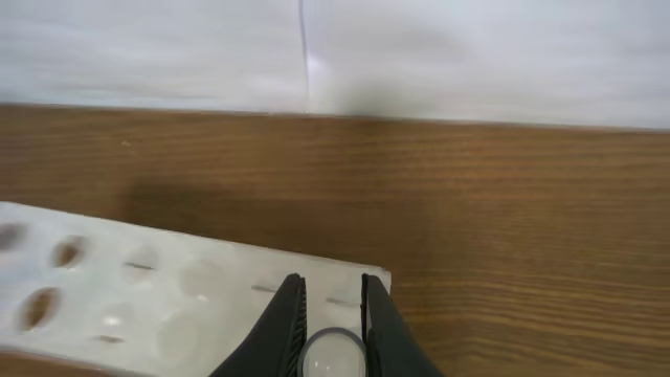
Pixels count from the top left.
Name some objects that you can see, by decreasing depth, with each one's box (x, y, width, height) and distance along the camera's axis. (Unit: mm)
- white paper sheet: [0, 0, 306, 112], 240 mm
- white paper sheet: [305, 0, 365, 128], 232 mm

